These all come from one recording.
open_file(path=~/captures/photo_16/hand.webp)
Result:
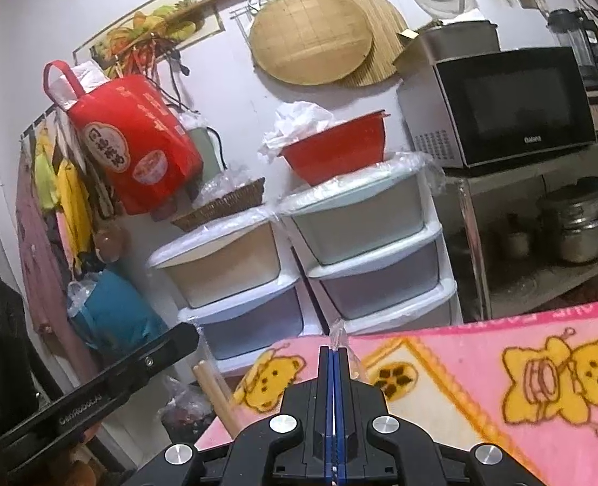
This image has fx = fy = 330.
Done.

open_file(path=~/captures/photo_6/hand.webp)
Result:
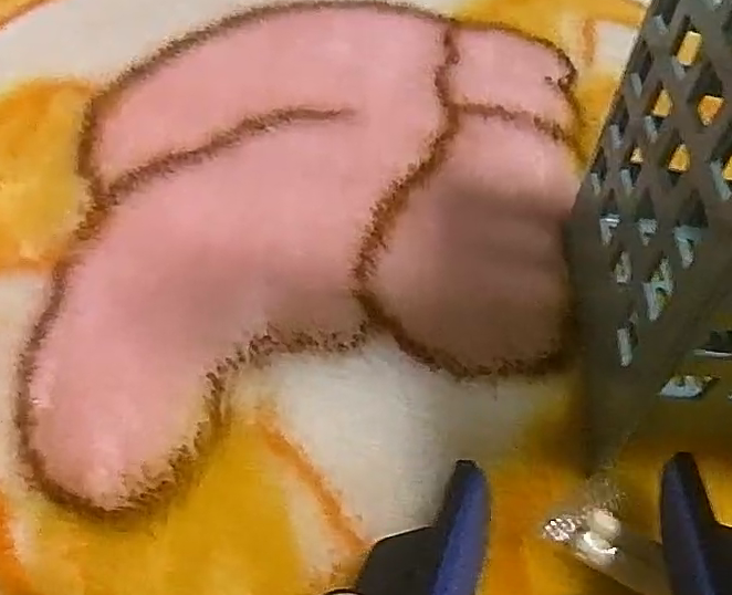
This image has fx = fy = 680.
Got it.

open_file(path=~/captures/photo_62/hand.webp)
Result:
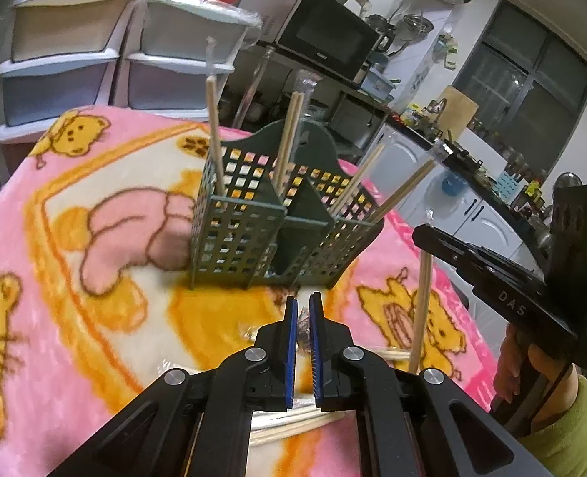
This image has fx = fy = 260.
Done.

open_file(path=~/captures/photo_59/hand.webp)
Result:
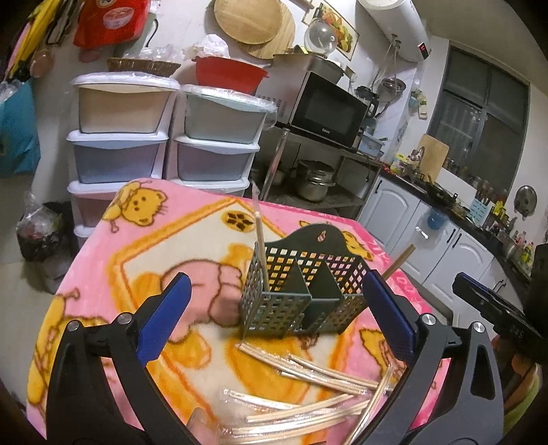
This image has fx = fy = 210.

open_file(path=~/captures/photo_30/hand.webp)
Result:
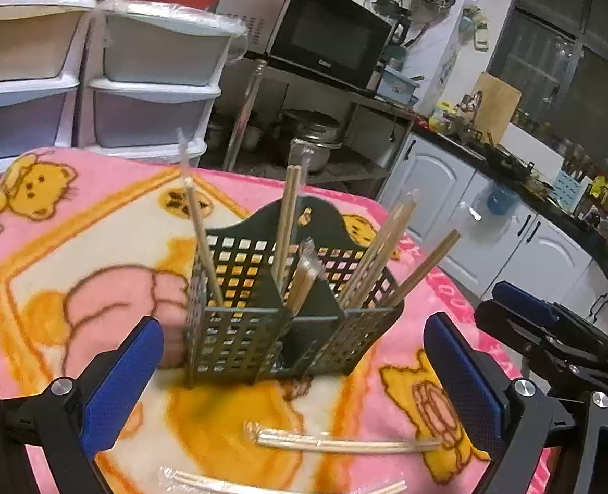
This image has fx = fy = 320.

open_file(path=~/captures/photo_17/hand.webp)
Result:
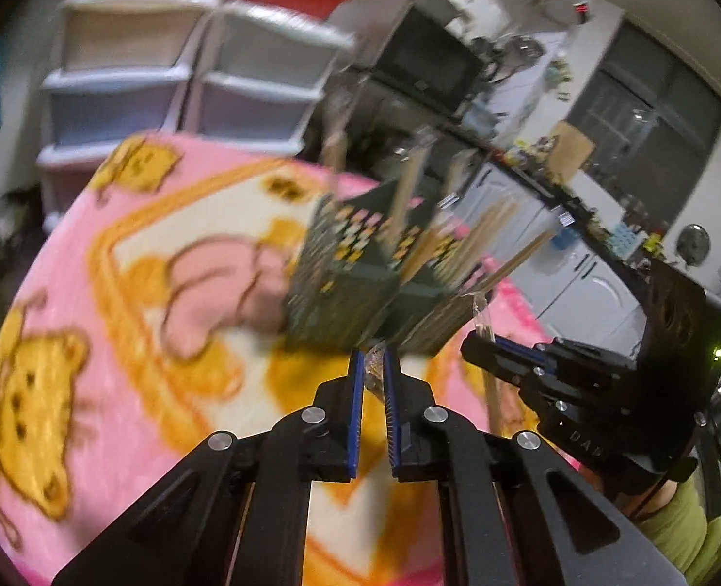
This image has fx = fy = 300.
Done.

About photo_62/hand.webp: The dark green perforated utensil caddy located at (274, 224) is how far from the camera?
About 21.3 cm
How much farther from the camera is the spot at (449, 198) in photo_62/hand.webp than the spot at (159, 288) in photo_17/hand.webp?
119.0 cm
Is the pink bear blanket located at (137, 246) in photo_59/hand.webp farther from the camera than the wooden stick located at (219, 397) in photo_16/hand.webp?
Yes
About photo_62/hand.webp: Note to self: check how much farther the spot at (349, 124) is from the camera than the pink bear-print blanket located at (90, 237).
About 149.3 cm
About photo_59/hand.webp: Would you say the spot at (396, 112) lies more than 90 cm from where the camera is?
Yes
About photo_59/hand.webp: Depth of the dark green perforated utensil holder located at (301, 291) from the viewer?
About 24.9 cm
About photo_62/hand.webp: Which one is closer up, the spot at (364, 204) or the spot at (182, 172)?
The spot at (364, 204)
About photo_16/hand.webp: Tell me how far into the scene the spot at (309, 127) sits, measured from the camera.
About 82.7 cm
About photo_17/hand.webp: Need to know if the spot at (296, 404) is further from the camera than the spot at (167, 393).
Yes
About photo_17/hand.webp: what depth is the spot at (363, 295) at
About 23.2 cm
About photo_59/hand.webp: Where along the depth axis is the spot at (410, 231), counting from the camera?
About 145.1 cm
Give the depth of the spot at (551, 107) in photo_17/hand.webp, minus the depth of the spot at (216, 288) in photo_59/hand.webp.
122.3 cm
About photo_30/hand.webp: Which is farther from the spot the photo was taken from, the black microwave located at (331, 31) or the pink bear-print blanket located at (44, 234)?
The black microwave
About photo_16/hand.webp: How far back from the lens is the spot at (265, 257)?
About 79.5 cm
